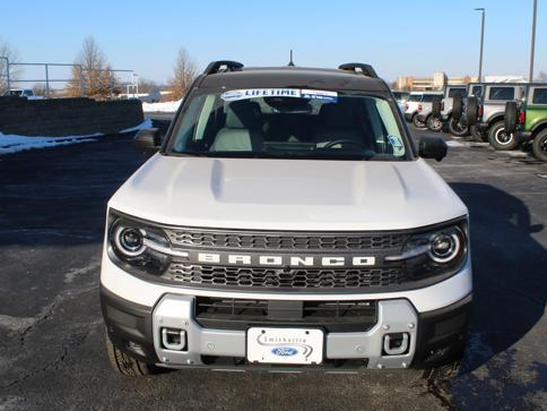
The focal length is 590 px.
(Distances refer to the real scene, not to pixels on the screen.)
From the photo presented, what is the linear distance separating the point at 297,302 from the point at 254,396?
2.82ft

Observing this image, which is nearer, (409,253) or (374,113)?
(409,253)

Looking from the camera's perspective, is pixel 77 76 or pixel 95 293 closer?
pixel 95 293

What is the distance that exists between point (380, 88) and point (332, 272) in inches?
82.8

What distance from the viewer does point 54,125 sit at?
1909 cm

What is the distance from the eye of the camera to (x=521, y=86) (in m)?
18.1

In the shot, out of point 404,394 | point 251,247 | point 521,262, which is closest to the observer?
point 251,247

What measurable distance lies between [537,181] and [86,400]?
10.3m

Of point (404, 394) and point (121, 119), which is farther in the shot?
point (121, 119)

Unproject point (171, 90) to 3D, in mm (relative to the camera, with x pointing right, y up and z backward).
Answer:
(-12627, 14244, -73208)

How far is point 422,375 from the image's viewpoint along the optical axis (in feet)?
11.3

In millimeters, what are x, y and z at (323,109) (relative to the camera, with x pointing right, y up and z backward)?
(363, 693, -4262)

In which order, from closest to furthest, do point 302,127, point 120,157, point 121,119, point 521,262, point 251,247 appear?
1. point 251,247
2. point 302,127
3. point 521,262
4. point 120,157
5. point 121,119

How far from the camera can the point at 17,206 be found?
827 centimetres

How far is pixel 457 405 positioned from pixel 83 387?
2047mm

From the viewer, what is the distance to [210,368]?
2.78 metres

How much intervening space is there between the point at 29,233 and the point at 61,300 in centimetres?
237

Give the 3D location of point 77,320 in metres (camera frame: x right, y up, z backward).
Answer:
(-1.41, -0.83, -4.28)

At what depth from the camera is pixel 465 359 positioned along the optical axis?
369 centimetres

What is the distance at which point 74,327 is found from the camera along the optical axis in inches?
164

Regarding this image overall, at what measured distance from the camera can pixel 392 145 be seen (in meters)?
4.08

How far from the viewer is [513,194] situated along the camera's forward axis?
32.2ft

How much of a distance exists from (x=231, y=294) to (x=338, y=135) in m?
1.82
